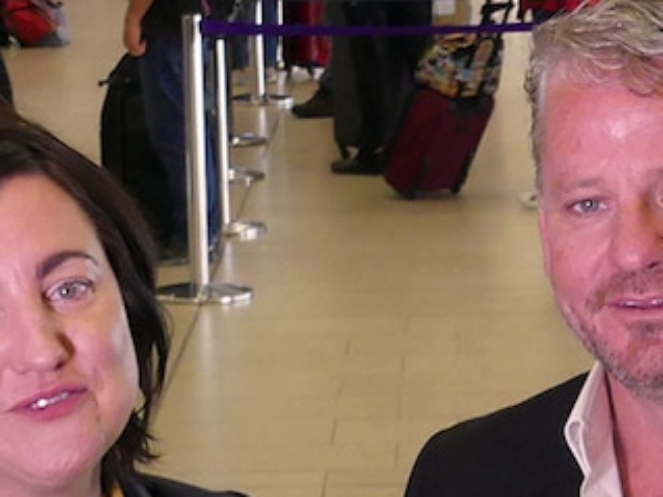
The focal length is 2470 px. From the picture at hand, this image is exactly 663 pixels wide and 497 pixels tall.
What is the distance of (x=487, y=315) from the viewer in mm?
8028

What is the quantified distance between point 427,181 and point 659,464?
8168mm

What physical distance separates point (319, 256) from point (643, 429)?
7.09m

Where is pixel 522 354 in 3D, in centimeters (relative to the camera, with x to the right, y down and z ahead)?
(58, 32, 746)

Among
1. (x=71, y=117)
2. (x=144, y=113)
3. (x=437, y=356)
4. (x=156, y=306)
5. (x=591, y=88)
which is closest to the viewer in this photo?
(x=591, y=88)

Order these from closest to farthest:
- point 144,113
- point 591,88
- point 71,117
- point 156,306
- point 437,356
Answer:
point 591,88 → point 156,306 → point 437,356 → point 144,113 → point 71,117

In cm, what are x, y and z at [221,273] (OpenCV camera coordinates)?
(-39, 9, 884)

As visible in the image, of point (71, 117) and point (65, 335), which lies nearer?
point (65, 335)

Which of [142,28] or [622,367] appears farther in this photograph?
[142,28]

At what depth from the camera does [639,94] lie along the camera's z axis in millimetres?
1922

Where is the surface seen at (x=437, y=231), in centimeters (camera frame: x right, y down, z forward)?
(41, -6, 952)

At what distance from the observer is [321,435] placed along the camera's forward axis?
6664mm

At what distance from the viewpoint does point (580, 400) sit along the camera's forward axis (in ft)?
6.79

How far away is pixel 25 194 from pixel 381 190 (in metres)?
8.28

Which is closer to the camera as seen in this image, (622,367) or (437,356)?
(622,367)

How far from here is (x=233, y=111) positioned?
12577mm

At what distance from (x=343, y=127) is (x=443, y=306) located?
2877mm

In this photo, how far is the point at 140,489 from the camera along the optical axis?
7.63 feet

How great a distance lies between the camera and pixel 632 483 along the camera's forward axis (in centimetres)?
206

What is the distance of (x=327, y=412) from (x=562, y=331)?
3.73 feet

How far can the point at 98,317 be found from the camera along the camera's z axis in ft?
7.19

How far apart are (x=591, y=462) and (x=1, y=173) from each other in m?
0.58

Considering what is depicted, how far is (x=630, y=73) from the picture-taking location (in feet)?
6.29
